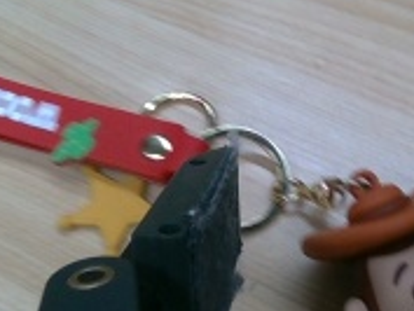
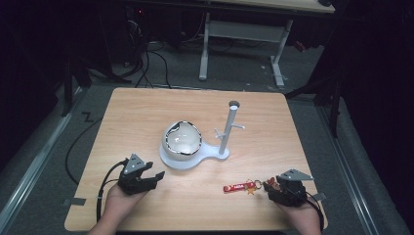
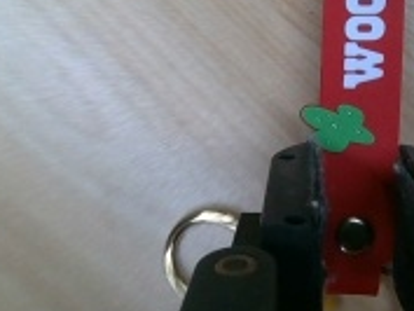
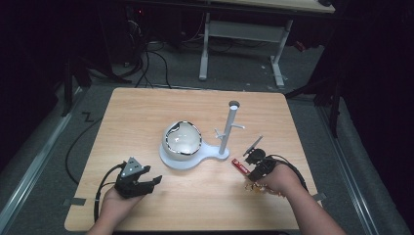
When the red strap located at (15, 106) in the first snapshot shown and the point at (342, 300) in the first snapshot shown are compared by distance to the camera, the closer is the point at (342, 300) in the first snapshot shown.
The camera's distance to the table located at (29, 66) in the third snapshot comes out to 4.9 inches.
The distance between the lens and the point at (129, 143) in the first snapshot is 5.9 inches.
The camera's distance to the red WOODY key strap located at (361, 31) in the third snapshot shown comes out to 3.3 inches.
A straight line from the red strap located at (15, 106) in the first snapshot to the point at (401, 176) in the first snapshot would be 4.5 inches long.
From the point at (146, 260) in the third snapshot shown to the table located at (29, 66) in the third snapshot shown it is 2.0 inches.
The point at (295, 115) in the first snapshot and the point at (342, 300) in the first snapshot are 2.3 inches apart.
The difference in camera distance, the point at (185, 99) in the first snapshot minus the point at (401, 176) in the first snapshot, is 0.8 inches.
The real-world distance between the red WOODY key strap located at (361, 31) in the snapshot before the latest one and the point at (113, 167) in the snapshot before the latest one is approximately 2.6 inches.
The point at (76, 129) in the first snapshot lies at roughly 6.1 inches from the camera.
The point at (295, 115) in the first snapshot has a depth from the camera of 6.1 inches.
